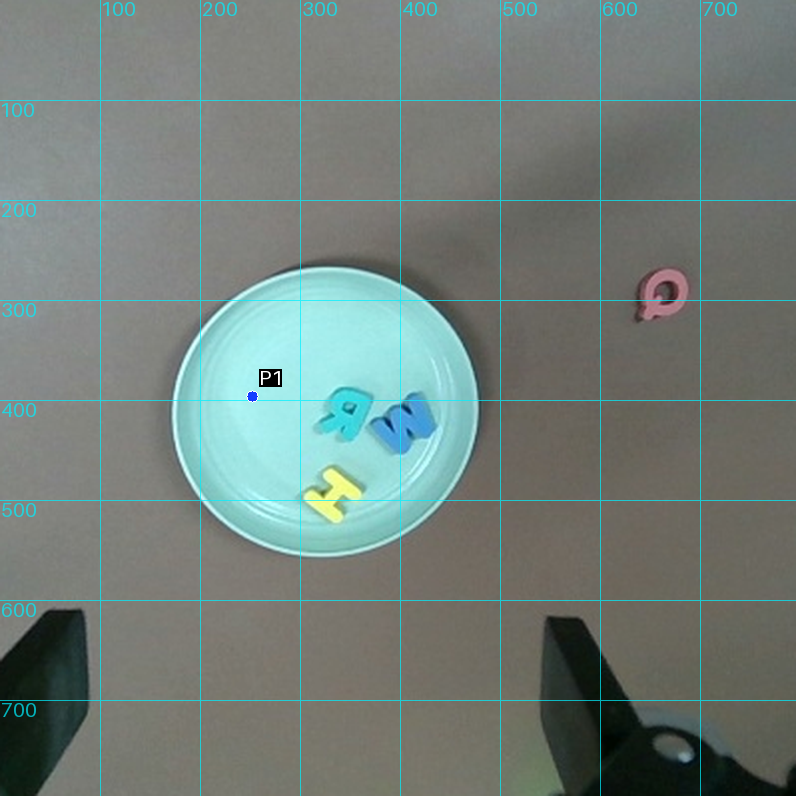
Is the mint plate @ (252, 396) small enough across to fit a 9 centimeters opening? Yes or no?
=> no
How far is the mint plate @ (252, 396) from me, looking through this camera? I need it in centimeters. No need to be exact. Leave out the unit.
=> 52
